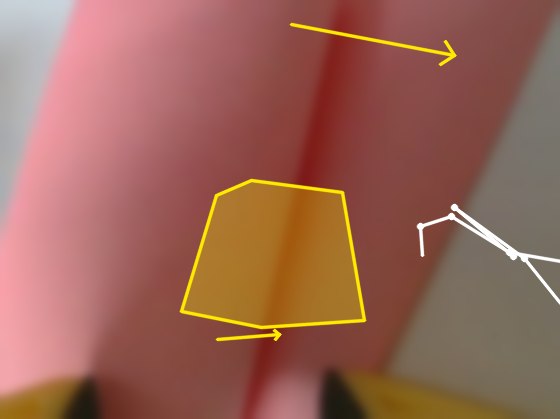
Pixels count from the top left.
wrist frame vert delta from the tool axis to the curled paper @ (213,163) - 3.2 centimetres up
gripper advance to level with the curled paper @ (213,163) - 2.1 centimetres
